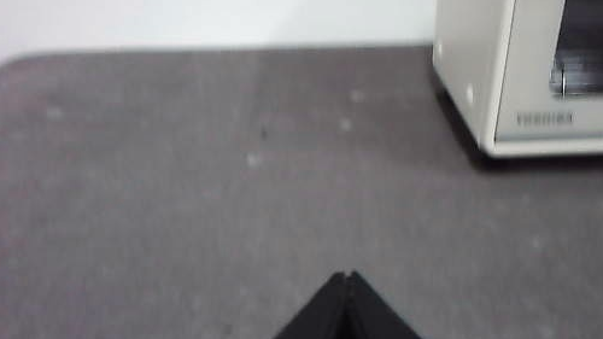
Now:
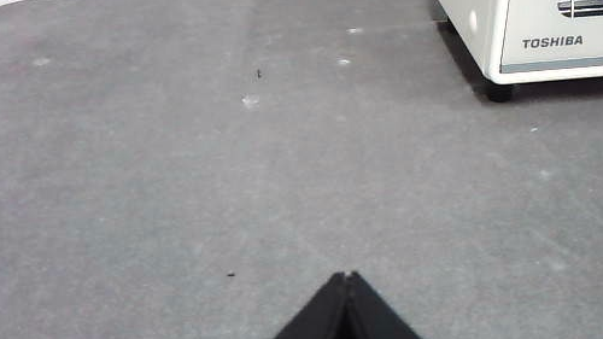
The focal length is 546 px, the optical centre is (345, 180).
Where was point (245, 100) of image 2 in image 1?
[249, 158]
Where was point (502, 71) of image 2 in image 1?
[496, 144]
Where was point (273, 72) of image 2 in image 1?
[277, 133]
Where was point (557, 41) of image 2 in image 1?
[549, 117]
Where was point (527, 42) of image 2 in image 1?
[521, 117]
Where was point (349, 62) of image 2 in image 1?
[350, 126]
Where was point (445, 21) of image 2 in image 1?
[443, 91]
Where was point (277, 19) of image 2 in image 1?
[284, 83]
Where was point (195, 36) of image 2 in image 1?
[205, 95]
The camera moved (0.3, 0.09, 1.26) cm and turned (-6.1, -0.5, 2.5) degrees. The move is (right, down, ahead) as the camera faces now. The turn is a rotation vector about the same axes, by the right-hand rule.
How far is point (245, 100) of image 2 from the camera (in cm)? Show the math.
Match in image 1: (249, 158)
Lens distortion: small
With the camera's turn undone = (249, 158) rotated by (6.1, 0.5, -2.5) degrees = (251, 104)
Shift in x = 251 - 245 = 6 px, too small to triangulate
Estimated depth ≈ 43.1 cm
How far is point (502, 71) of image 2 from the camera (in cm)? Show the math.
Match in image 1: (496, 144)
Lens distortion: small
With the camera's turn undone = (496, 144) rotated by (6.1, 0.5, -2.5) degrees = (500, 78)
Shift in y = 78 - 71 = 7 px, too small to triangulate
Estimated depth ≈ 37.8 cm
